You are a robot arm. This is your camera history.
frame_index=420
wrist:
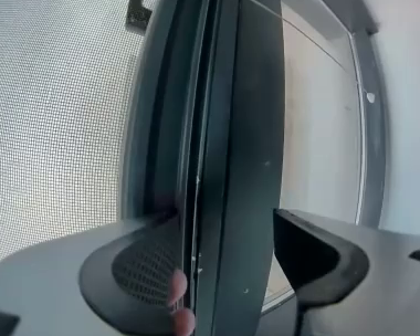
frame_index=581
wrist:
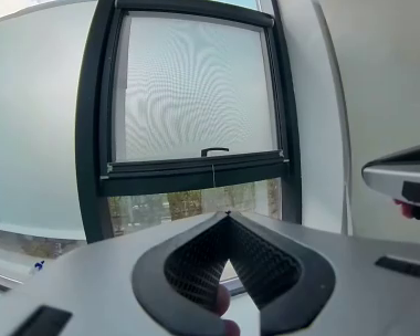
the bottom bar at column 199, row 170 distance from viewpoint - 27 inches
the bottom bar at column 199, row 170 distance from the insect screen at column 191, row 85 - 16 inches
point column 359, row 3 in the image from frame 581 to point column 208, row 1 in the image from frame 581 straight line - 27 inches
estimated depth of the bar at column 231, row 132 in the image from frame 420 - 5 inches
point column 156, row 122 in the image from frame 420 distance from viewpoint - 4 inches
